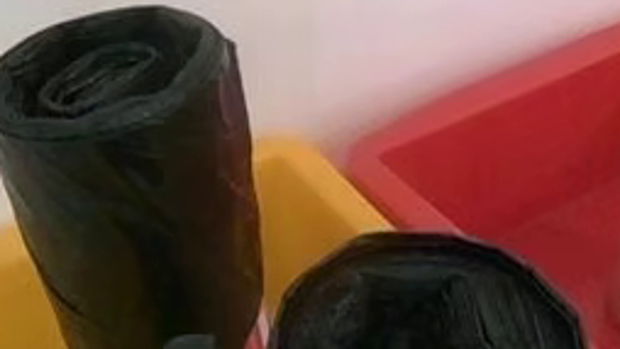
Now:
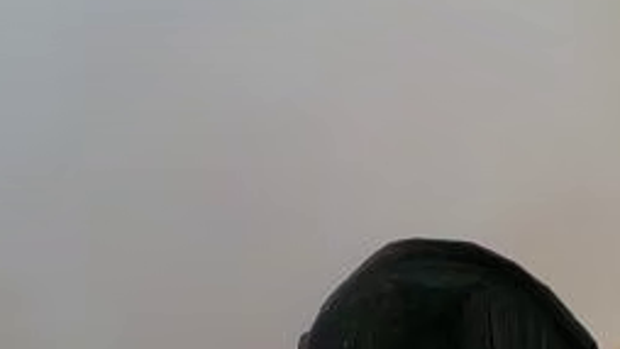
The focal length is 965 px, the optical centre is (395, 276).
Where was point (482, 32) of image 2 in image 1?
out of view
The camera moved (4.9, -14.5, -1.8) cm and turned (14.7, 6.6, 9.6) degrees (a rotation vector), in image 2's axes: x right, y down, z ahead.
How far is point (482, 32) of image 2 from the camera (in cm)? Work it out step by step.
Match in image 1: out of view, so can't triangulate
Estimated depth ≈ 40.9 cm
